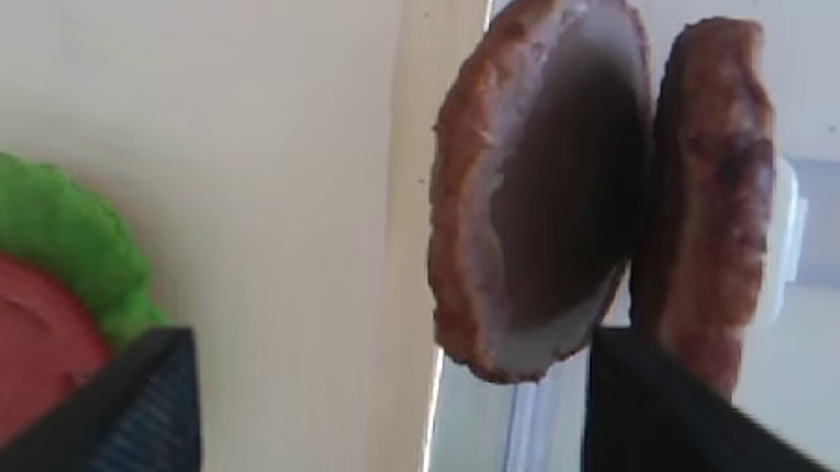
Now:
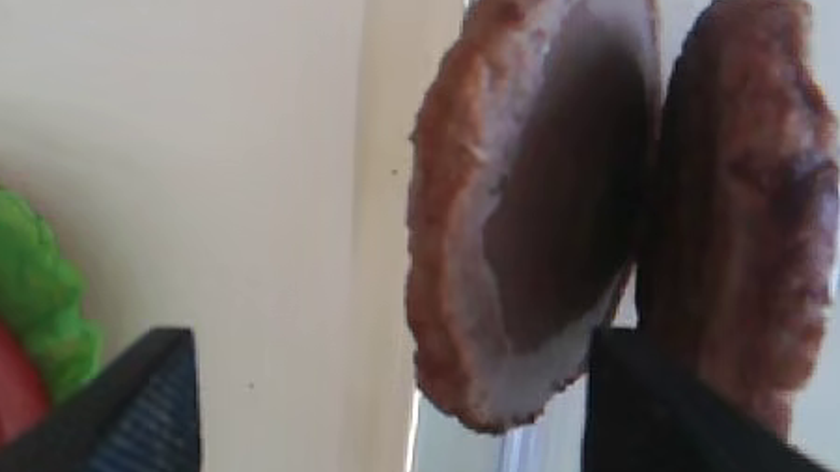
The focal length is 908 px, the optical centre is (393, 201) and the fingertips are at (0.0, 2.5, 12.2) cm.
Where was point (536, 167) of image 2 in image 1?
[536, 154]
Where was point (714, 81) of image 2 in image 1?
[680, 85]
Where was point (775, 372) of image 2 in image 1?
[725, 308]
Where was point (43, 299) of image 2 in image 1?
[116, 283]
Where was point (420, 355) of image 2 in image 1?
[439, 310]
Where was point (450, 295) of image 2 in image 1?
[463, 254]
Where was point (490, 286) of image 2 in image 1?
[495, 249]
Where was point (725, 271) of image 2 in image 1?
[684, 229]
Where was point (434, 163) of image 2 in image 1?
[451, 146]
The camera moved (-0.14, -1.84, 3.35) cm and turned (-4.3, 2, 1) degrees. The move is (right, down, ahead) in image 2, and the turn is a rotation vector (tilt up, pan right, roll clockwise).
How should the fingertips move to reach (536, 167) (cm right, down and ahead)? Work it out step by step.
Match in image 1: (536, 154)
Lens distortion: small
Corrected for the turn = (536, 154) rotated by (4.3, -2, -1) degrees = (503, 83)
Shift in y = 83 - 167 = -84 px
Pixels from centre = 83 - 201 = -118 px
Depth = (focal length * move down - pixels from centre * move ahead) / shift = (908 * (-1.84) - (-118) * 3.35) / (-84) = (-1670.72 - (-395.3)) / (-84) = -1275.42 / (-84) = 15.2 cm
Right of the camera = (x - centre x) * depth / focal length = (536 - 393) * 15.2 / 908 = 2.4 cm
Down from the camera = (y - centre y) * depth / focal length = (167 - 201) * 15.2 / 908 = -0.6 cm
Offset = (right, down, depth) - fingertips = (2.4, -0.6, 15.2) - (0.0, 2.5, 12.2) = (2.4, -3.1, 3.0) cm
If I closed now, would that point be between the fingertips? no
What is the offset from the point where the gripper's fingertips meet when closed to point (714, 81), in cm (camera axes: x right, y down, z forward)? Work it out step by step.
Match in image 1: (680, 85)
Lens distortion: small
Corrected for the turn = (680, 85) rotated by (4.3, -2, -1) degrees = (646, 12)
Shift in y = 12 - 81 = -69 px
Pixels from centre = 12 - 201 = -189 px
Depth = (focal length * move down - pixels from centre * move ahead) / shift = (908 * (-1.84) - (-189) * 3.35) / (-69) = (-1670.72 - (-633.15)) / (-69) = -1037.57 / (-69) = 15.0 cm
Right of the camera = (x - centre x) * depth / focal length = (714 - 393) * 15.0 / 908 = 5.3 cm
Down from the camera = (y - centre y) * depth / focal length = (81 - 201) * 15.0 / 908 = -2.0 cm
Offset = (right, down, depth) - fingertips = (5.3, -2.0, 15.0) - (0.0, 2.5, 12.2) = (5.3, -4.5, 2.8) cm
If I closed now, would that point be between the fingertips? no
